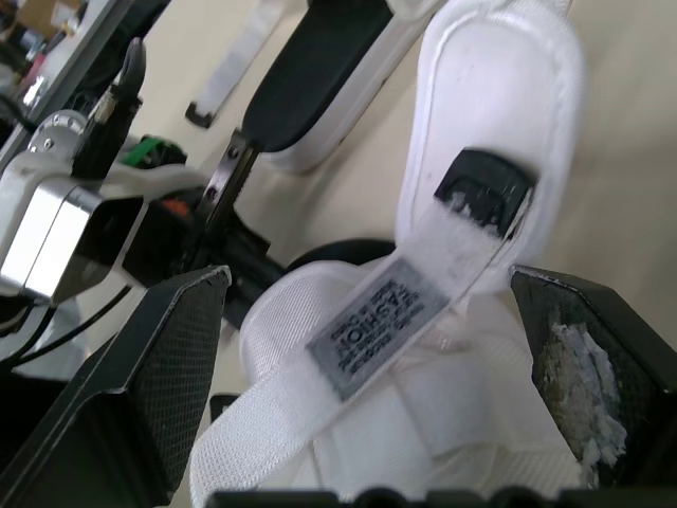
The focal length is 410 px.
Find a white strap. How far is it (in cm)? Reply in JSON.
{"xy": [426, 277], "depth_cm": 11.3}
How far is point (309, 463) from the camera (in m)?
0.111
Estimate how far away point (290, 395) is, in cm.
11.0
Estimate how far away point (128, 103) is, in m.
0.146
